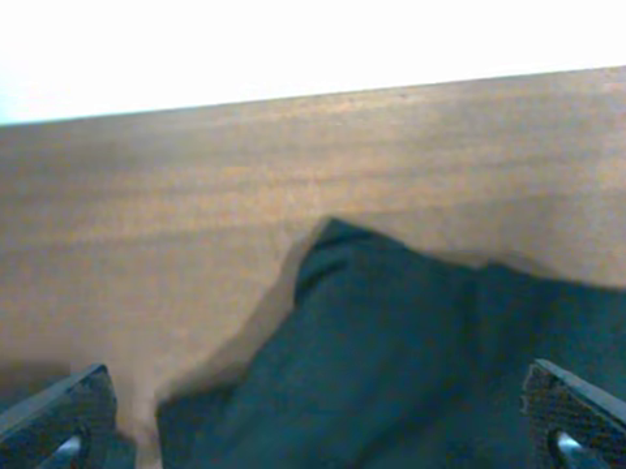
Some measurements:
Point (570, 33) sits 40.6 cm from the camera.
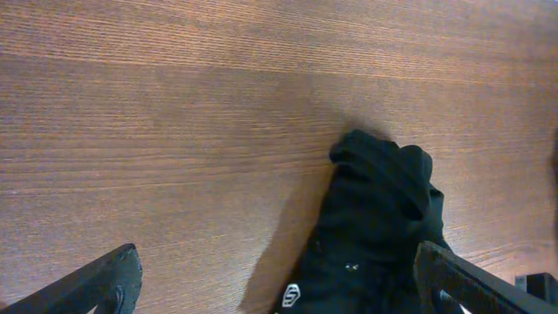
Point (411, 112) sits 35.7 cm from the camera.
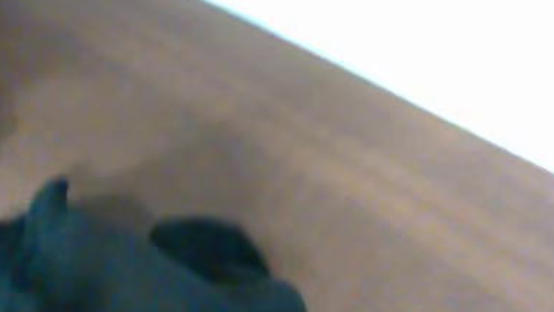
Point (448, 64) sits 46.1 cm from the camera.
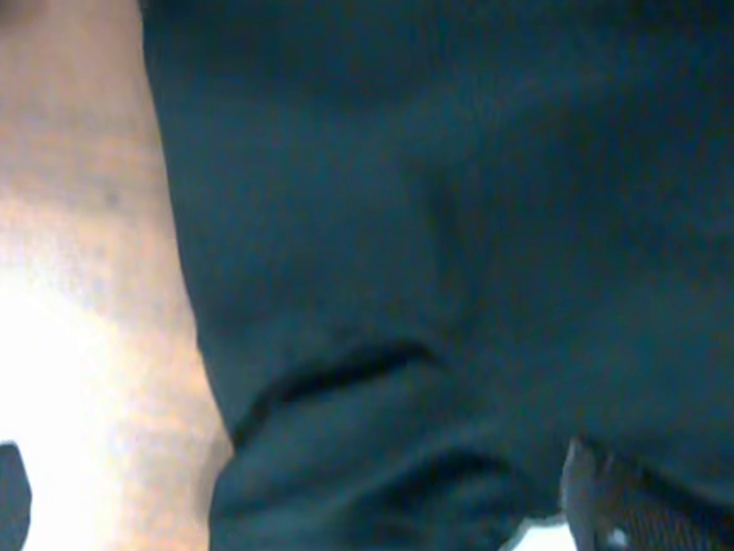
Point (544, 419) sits 25.9 cm from the camera.
